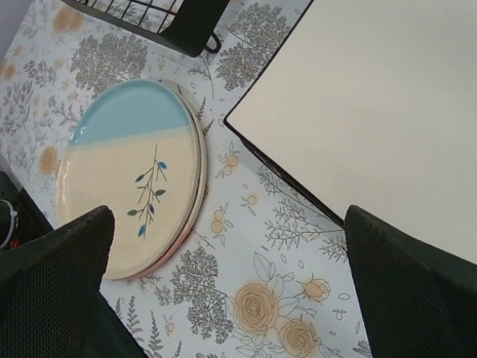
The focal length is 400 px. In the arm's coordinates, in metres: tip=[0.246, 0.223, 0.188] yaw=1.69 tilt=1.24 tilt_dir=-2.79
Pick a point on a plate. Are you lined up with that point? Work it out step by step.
Plate: at (131, 160)
Spot straight below the gripper: (363, 249)
Error right in the image: about -0.222 m
Error up in the image: about 0.099 m
Image right, in the arm's axes = (cos(yaw), sin(yaw)) = (cos(1.69), sin(1.69)) = (-0.119, 0.993)
Image up, in the arm's axes = (-sin(yaw), cos(yaw)) = (-0.993, -0.119)
Move = error right * image right + error up * image up = -0.222 * (-0.119, 0.993) + 0.099 * (-0.993, -0.119) = (-0.072, -0.232) m
Goal = tip + move = (0.246, 0.223) + (-0.072, -0.232) = (0.174, -0.009) m
Distance to move = sqrt((-0.072)^2 + (-0.232)^2) = 0.243 m
Lined up (within 0.02 m)? 0.243 >= 0.02, so no
